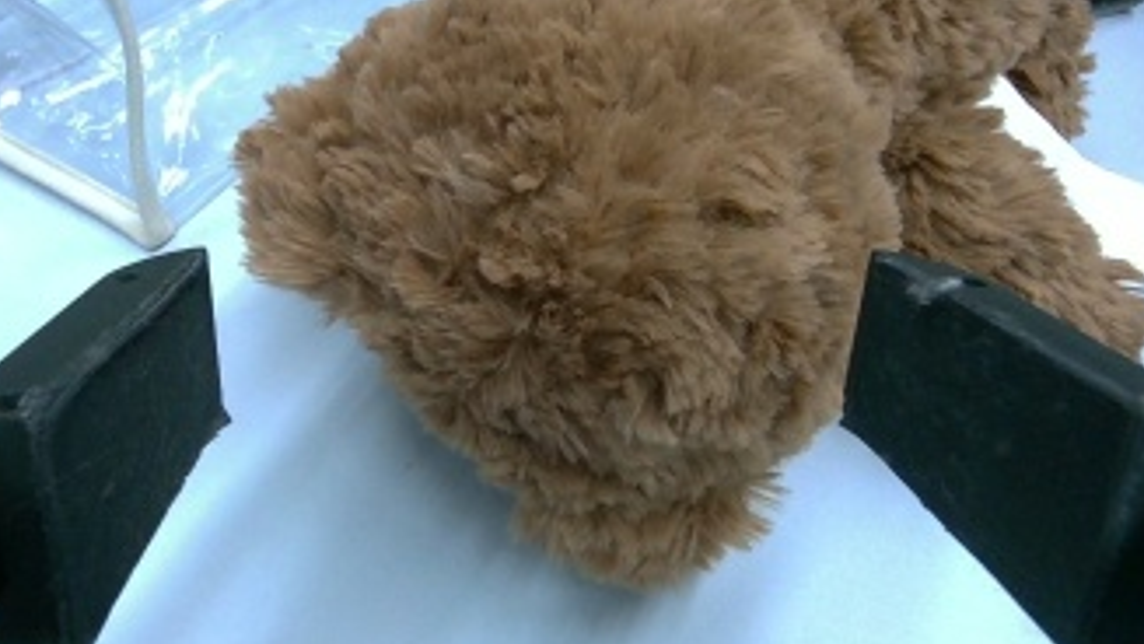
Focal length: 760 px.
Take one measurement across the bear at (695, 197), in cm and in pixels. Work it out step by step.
Actual size ≈ 19.3 cm
Endpoints: (247, 226), (1050, 175)
Apparent size = sqrt((1050 - 247)^2 + (226 - 175)^2) = 805 px
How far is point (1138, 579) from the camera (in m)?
0.061
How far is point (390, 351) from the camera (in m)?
0.161
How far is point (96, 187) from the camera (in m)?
0.276
